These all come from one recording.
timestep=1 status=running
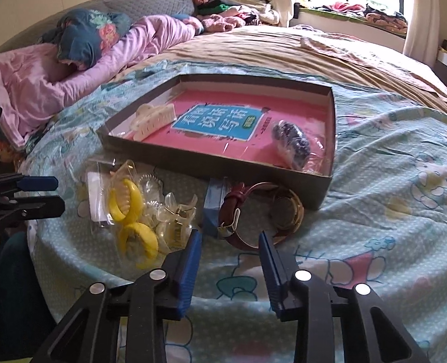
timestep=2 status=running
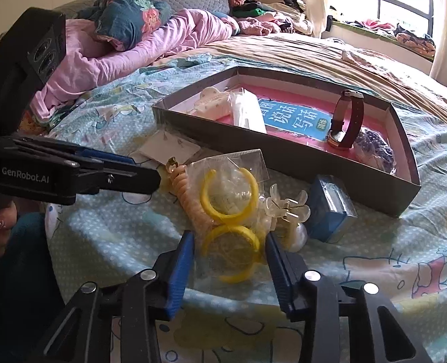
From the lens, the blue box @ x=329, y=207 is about 11.5 cm away.
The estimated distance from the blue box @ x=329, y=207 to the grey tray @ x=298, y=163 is 6.2 cm.
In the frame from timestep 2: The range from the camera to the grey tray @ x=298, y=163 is 16.8 cm.
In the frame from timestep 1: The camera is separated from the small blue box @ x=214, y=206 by 14.5 cm.
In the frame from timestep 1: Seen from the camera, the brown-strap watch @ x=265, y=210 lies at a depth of 17.4 cm.
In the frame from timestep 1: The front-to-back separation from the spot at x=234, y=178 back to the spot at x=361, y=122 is 6.3 cm.
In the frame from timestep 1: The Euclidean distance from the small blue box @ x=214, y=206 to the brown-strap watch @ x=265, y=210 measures 5.3 cm.
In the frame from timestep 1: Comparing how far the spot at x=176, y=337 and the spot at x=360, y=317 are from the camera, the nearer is the spot at x=360, y=317.
